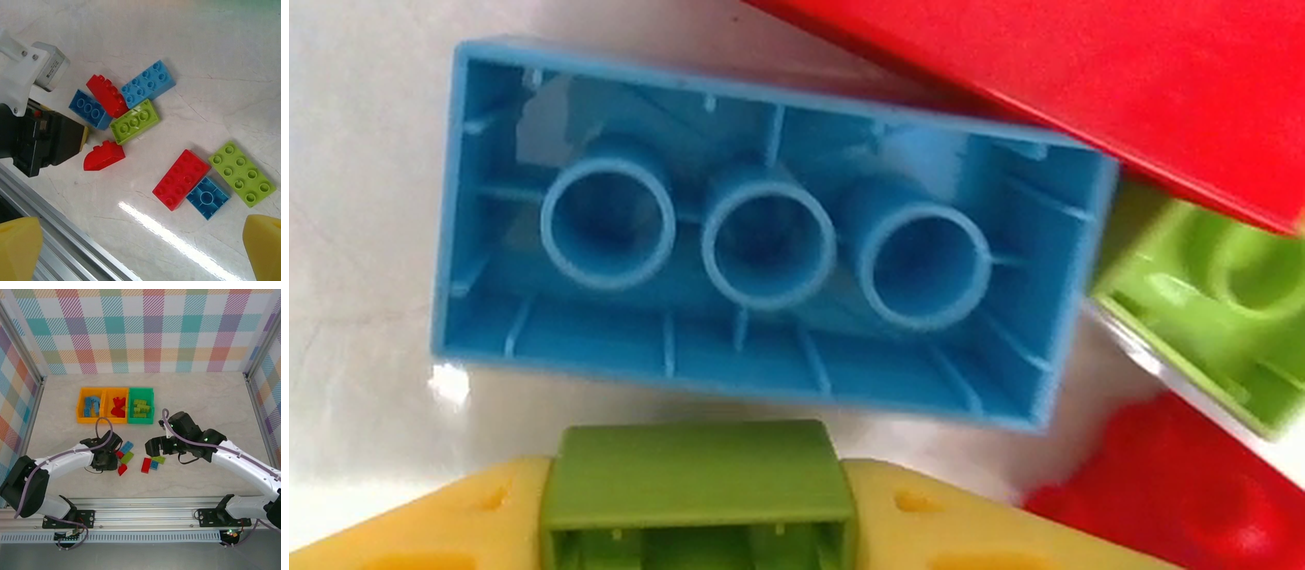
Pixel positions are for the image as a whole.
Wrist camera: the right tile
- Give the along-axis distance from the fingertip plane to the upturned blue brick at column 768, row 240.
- Roughly 1.0 centimeters.
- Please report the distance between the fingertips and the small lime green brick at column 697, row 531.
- Distance is 1.0 centimeters.
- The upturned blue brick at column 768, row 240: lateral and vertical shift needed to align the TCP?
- The move is 0.7 centimeters to the right and 2.9 centimeters up.
